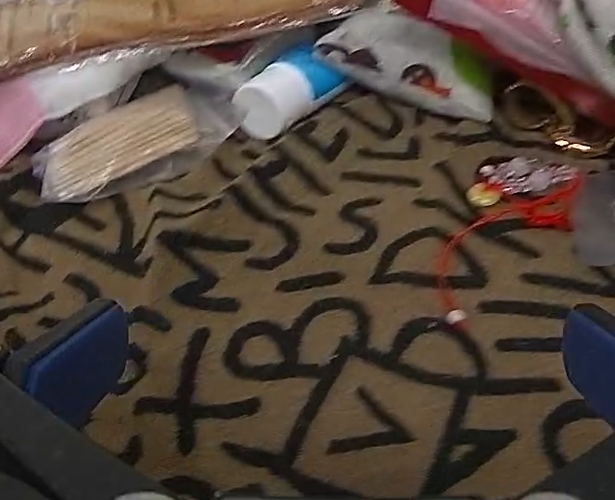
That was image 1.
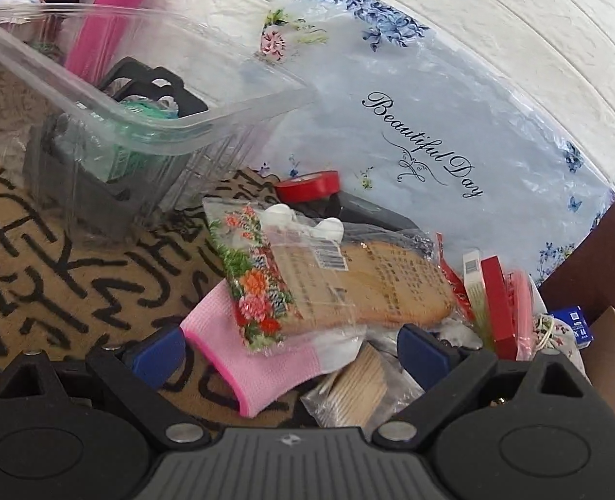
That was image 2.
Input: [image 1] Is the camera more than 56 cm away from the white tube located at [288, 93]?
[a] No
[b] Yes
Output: [a]
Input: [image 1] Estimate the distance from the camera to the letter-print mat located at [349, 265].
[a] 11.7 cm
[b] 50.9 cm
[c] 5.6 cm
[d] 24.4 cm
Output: [d]
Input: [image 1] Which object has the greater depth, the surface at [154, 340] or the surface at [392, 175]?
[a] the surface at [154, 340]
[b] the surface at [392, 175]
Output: [b]
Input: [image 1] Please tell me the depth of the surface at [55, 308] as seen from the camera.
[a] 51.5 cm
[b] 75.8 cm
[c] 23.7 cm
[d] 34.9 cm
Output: [c]
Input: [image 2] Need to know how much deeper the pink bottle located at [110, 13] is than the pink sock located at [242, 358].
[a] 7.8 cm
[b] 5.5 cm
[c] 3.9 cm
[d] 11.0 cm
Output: [a]
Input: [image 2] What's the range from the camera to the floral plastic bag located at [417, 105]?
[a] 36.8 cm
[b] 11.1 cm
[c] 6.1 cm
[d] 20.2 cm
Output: [a]
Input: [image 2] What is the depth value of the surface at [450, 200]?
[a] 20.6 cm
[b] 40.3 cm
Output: [b]
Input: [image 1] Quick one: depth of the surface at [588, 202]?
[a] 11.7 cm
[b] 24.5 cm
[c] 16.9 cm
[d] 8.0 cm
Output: [b]
